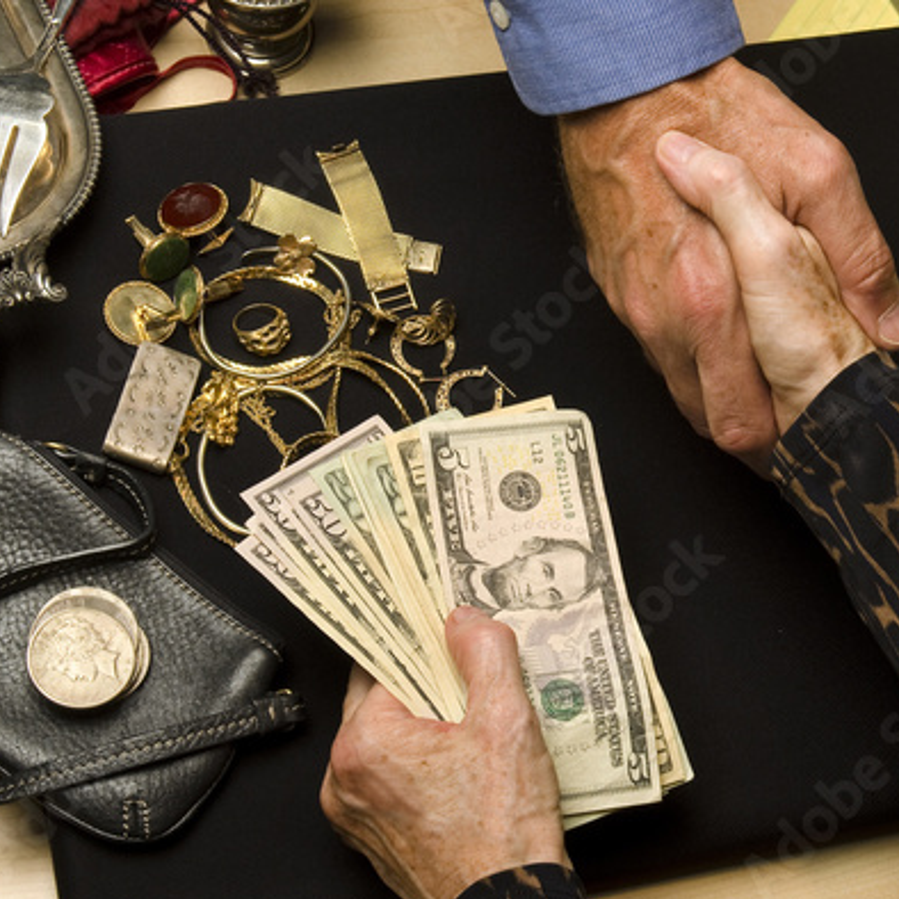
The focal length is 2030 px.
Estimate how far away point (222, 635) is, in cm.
72.3
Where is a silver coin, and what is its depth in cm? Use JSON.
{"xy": [85, 649], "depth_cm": 71.1}
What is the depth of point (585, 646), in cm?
73.2
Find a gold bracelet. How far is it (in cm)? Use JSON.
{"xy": [206, 448], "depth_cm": 75.5}
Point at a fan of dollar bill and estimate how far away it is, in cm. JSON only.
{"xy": [493, 560], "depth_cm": 73.8}
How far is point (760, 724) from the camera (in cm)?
75.2
